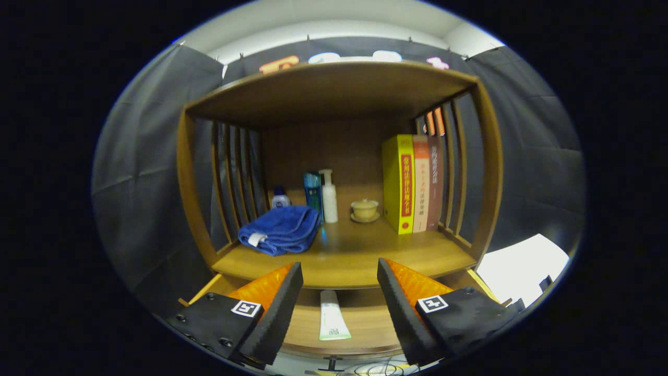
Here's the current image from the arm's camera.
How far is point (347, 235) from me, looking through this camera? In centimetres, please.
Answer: roughly 43.0 cm
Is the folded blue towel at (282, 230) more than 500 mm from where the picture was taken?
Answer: no
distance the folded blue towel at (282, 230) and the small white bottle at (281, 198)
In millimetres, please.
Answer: roughly 208 mm
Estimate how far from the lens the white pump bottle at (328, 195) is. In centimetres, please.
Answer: roughly 51.3 cm
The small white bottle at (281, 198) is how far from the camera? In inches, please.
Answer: roughly 21.1 in
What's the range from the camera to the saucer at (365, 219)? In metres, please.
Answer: roughly 0.493 m
